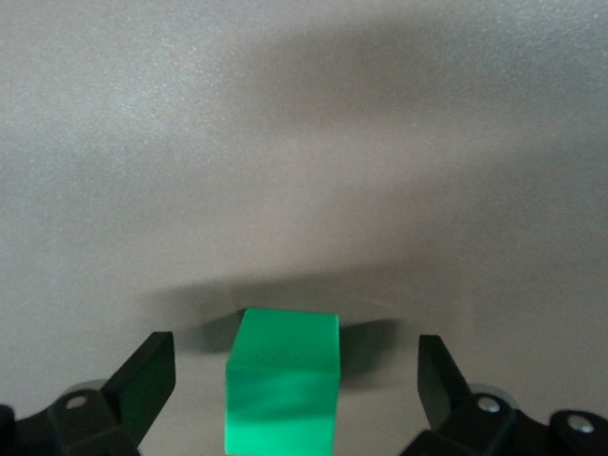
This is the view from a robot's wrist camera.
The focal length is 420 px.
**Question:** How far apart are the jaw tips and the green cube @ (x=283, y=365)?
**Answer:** The fingertips are 39 millimeters from the green cube @ (x=283, y=365).

